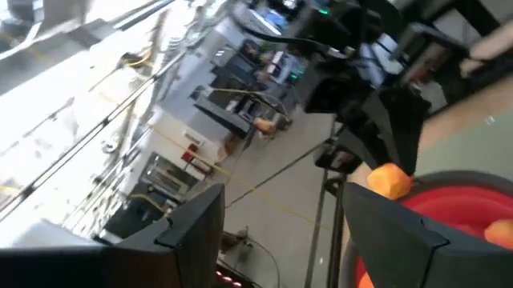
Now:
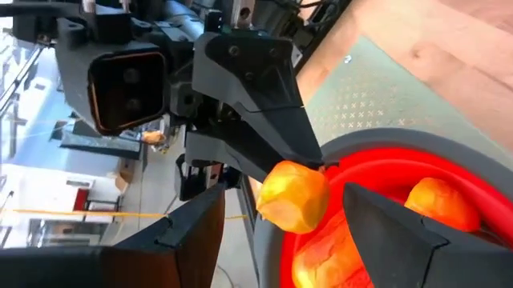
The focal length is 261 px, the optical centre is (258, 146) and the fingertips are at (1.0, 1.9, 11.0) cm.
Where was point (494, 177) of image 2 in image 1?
out of view
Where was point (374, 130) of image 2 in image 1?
[476, 172]
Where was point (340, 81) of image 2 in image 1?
[472, 136]
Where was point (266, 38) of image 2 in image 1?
[415, 97]
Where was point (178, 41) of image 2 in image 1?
[364, 79]
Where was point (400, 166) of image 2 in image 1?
[489, 204]
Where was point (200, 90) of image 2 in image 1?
[365, 111]
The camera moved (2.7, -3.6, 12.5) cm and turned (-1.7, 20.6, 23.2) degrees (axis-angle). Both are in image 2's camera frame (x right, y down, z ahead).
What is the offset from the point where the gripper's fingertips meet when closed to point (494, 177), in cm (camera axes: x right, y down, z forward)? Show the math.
In image 1: out of view, so can't triangulate
Depth by eye: about 11.9 cm
Right of the camera: about 11.0 cm
Down from the camera: about 1.4 cm
From the fingertips = (right, down, depth) - fingertips = (11.0, 1.4, 11.9) - (1.0, 1.9, 11.0) = (10.0, -0.5, 0.9) cm
Between the fingers? no
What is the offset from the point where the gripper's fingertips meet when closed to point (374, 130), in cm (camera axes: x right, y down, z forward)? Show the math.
In image 1: (476, 172)
Lens distortion: small, but there's too little parallax to triangulate reliably
Depth by eye: about 17.0 cm
Right of the camera = (x - centre x) * depth / focal length = (374 - 258) * 17.0 / 261 = 7.6 cm
Down from the camera = (y - centre y) * depth / focal length = (130 - 146) * 17.0 / 261 = -1.0 cm
From the fingertips = (right, down, depth) - fingertips = (7.6, -1.0, 17.0) - (1.0, 1.9, 11.0) = (6.6, -2.9, 6.0) cm
Between the fingers? no
